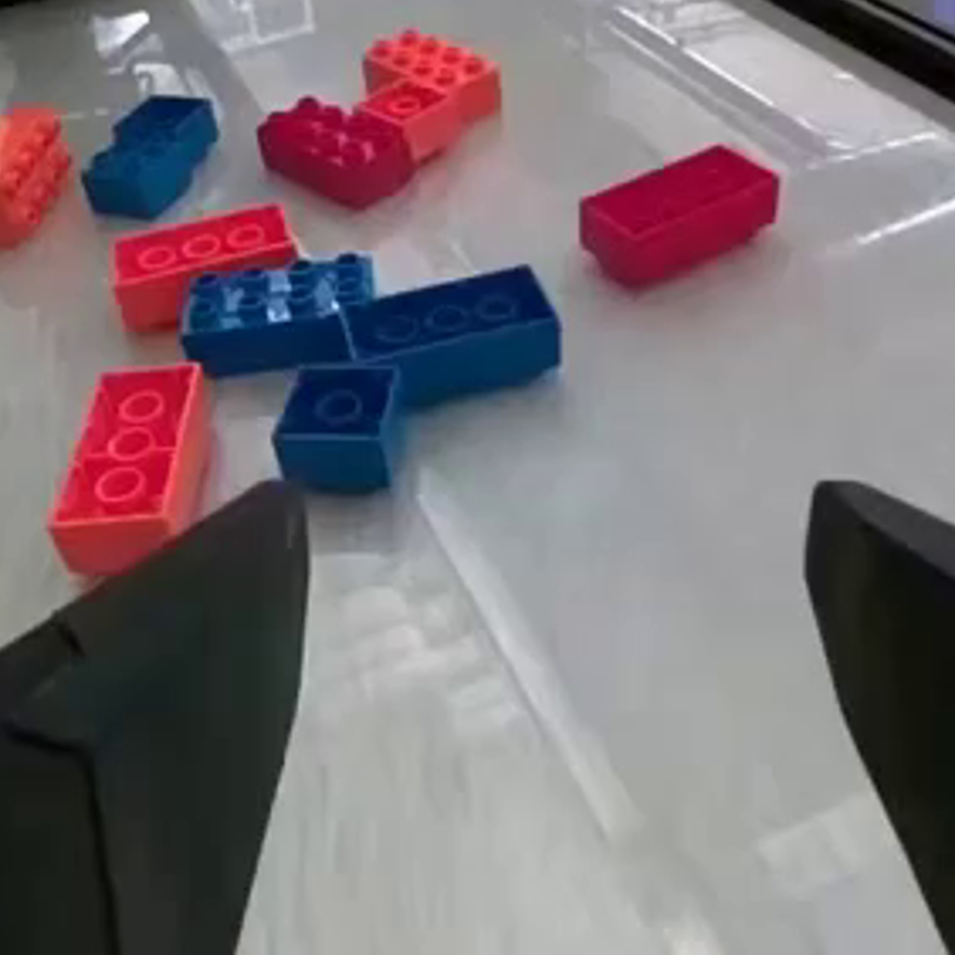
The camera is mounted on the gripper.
Operator: Seen from the camera, does reaching the orange block near (8, 181) from its left put the hand between the long blue block near (465, 333) and the orange block near (8, 181)?
Robot: no
Operator: Drawing a vertical line through the long red block near (692, 208), how many of the orange block near (8, 181) and the long red block near (692, 208) lie strictly to its left in the picture: none or one?
Robot: one
Operator: After turning the printed photo 360 degrees, which side of the blue brick near (262, 313) is the long red block near (692, 208) on, left or right?
Robot: right
